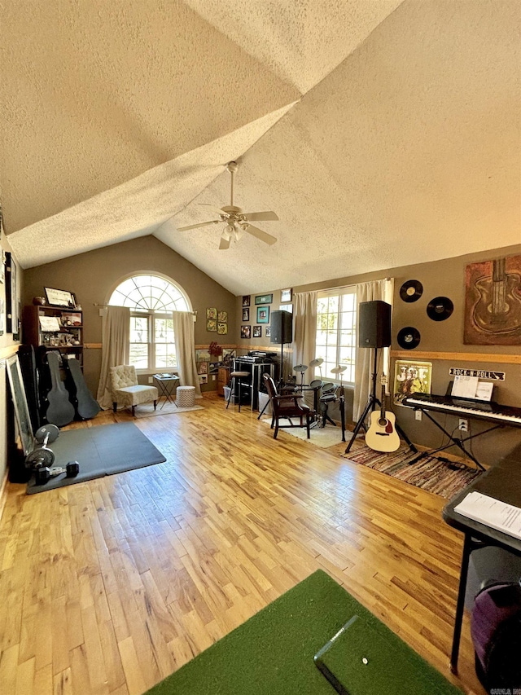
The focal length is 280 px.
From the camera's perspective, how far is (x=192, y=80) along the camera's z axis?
1593 mm

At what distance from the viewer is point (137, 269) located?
562cm

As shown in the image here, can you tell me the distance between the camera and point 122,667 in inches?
46.3

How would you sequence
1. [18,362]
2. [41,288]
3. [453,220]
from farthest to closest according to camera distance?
[41,288] → [18,362] → [453,220]

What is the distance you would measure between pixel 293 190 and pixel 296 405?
2641 mm

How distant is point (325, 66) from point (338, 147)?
0.65m

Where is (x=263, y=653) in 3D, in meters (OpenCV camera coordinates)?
(0.01, 1.34, 1.23)

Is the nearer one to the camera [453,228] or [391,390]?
[453,228]

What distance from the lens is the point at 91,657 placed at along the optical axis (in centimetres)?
121

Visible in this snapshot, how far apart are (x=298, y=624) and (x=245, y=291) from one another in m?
5.81

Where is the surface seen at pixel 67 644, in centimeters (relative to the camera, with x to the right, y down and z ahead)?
(-87, 134, 126)

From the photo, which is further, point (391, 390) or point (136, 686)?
point (391, 390)

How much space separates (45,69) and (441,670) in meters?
3.21

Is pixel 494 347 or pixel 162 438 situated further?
pixel 162 438

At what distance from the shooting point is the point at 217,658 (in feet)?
3.94

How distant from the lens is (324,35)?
1614 millimetres

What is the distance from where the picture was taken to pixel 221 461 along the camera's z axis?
311 centimetres

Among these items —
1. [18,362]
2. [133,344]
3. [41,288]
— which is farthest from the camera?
[133,344]

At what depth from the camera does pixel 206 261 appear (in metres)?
5.85

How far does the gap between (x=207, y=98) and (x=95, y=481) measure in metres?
3.23

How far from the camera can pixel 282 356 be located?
4832 mm

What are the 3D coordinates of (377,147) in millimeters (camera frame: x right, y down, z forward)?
(958, -1643, 2299)

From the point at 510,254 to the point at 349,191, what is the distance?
5.76 feet
